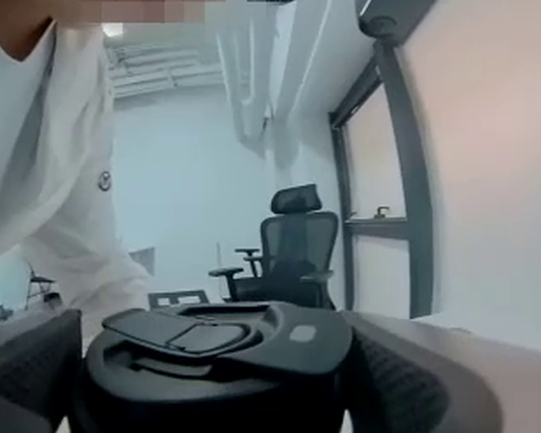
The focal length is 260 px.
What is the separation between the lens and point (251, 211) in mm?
3254

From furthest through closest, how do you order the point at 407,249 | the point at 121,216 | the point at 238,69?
the point at 121,216, the point at 238,69, the point at 407,249

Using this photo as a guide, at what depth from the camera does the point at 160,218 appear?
124.04 inches

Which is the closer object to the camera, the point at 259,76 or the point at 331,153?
the point at 259,76

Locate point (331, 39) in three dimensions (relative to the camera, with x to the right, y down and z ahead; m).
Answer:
(0.350, -0.875, 1.197)

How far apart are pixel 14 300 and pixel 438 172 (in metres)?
4.31

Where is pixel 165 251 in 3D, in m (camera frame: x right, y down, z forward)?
(-1.299, 0.465, 3.152)

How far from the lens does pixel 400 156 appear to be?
48.62 inches

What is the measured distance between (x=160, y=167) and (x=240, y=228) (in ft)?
4.29

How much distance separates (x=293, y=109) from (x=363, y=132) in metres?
0.84

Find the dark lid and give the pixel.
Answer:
(210, 367)

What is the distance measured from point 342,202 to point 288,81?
40.44 inches

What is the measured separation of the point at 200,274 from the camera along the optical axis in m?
3.19

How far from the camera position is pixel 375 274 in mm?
1727

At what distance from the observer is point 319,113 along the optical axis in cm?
213.5

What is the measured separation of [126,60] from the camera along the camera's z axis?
2.54m

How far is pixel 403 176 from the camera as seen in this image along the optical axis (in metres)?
1.23

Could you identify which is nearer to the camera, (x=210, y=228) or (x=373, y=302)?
(x=373, y=302)
